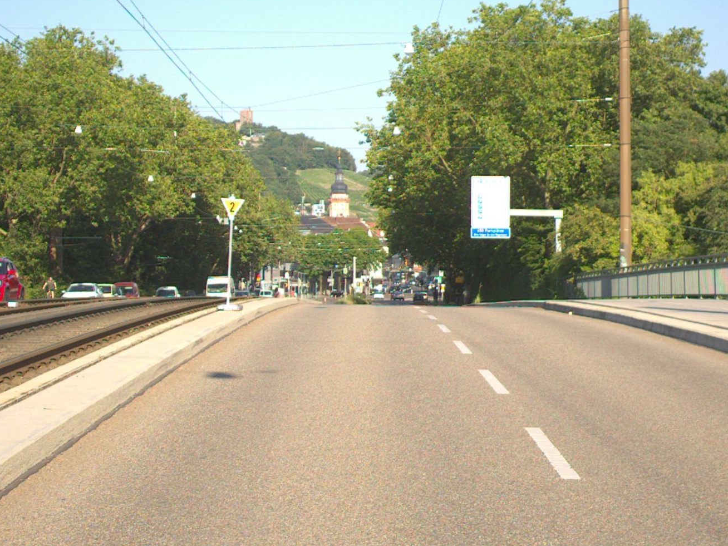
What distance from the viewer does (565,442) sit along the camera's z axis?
521 inches

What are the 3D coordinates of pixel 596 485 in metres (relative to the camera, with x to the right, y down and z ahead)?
(1.36, 1.23, 11.10)

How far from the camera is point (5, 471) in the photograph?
1043cm

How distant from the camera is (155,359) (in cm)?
1837

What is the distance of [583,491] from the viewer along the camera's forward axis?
1087 cm

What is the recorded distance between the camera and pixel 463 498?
10.6 m

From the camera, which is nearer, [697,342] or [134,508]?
[134,508]

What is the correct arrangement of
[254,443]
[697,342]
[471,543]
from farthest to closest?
1. [697,342]
2. [254,443]
3. [471,543]

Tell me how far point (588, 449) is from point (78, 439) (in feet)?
11.2

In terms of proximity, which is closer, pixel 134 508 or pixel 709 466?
pixel 134 508

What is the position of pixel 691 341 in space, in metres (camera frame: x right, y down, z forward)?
(4.47, 0.93, 26.02)

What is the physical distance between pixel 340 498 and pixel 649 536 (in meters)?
1.93

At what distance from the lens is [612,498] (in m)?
10.6

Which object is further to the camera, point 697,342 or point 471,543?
point 697,342

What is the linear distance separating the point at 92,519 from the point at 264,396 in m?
6.76

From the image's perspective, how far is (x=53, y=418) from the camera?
1290cm

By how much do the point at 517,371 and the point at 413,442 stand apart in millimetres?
6712

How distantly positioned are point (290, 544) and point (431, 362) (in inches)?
471

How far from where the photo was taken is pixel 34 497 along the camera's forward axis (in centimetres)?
1048

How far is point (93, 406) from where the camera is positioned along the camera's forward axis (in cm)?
1385

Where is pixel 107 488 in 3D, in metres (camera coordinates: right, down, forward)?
(-1.45, 1.21, 10.77)

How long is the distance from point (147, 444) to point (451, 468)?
226 cm

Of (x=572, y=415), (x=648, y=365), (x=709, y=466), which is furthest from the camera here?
(x=648, y=365)
